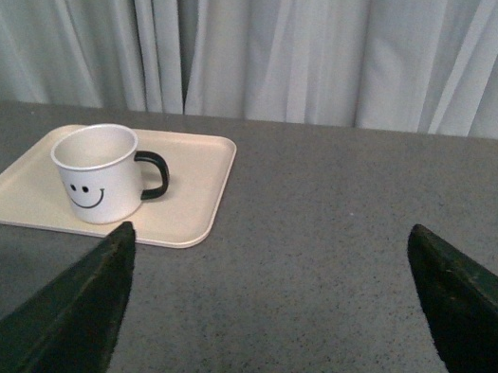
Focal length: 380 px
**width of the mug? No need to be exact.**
10 cm

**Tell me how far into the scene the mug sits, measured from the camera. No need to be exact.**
48 cm

